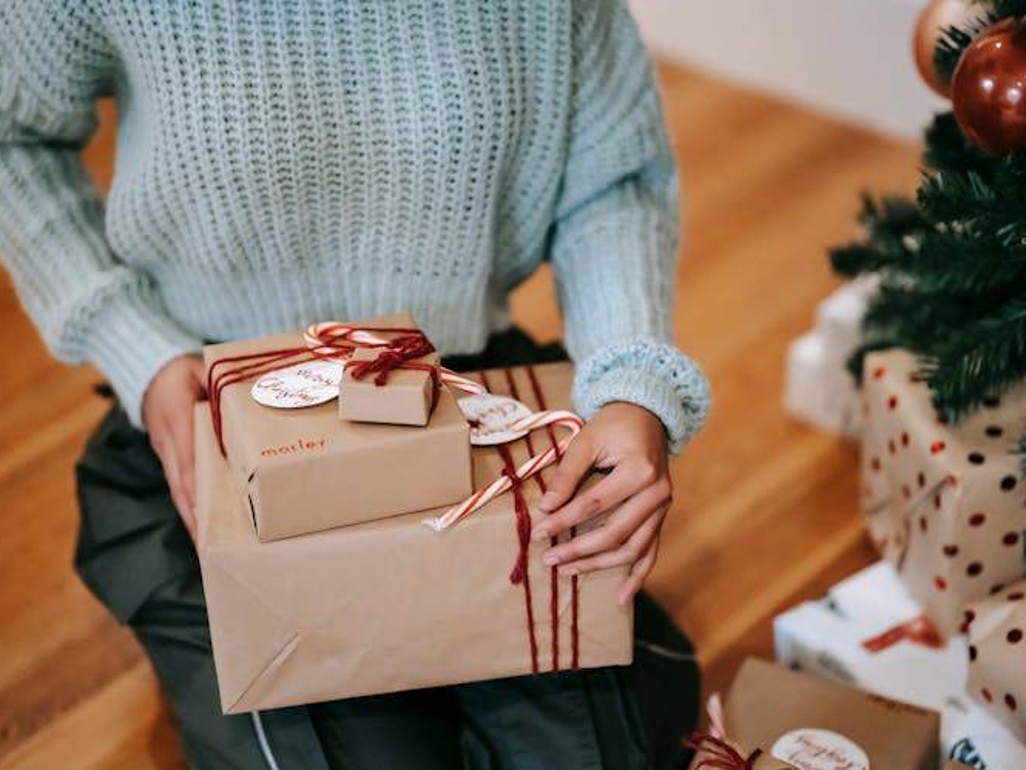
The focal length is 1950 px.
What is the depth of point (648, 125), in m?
1.621
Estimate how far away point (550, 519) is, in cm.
136.4
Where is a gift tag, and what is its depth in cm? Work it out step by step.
Location: (300, 385)
Edges: (252, 394), (340, 375)
Span in the image = √((340 − 252)² + (394 − 375)²) = 90 px
True span ≈ 6.3 cm
Distance from the camera = focal length × true span ÷ span in the image = 1950 × 6.3 ÷ 90 = 136.5 cm
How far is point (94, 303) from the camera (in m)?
1.570
